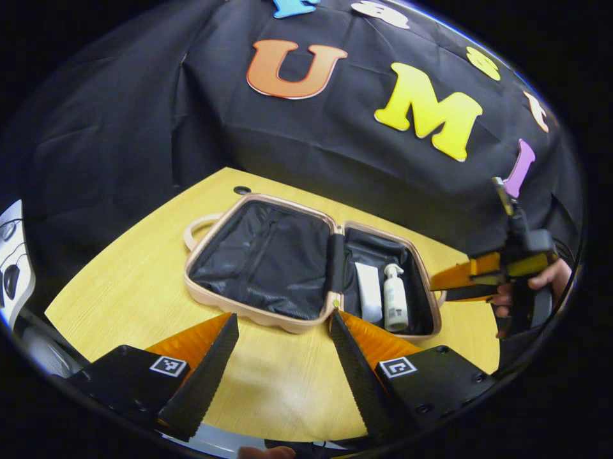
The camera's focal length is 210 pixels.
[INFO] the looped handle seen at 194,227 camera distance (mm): 336
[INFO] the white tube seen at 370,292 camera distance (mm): 359
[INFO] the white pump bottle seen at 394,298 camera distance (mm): 346
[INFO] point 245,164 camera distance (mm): 641
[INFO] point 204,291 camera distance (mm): 224
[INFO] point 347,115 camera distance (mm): 492
